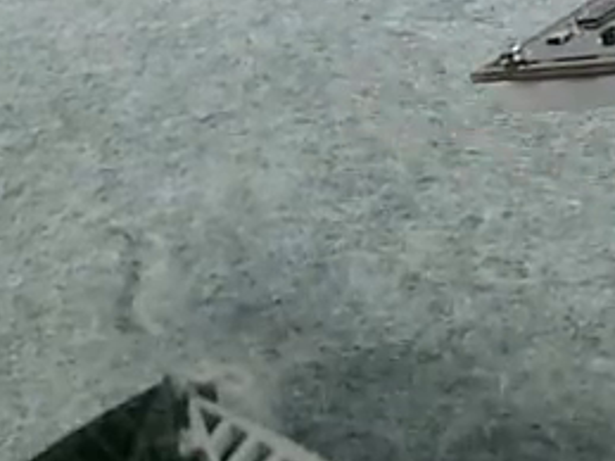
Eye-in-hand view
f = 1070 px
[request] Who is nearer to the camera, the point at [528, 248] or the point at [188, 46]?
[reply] The point at [528, 248].
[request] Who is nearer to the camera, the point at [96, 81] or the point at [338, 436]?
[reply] The point at [338, 436].
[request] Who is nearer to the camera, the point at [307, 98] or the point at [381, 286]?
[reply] The point at [381, 286].
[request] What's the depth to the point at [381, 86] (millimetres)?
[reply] 372 mm.
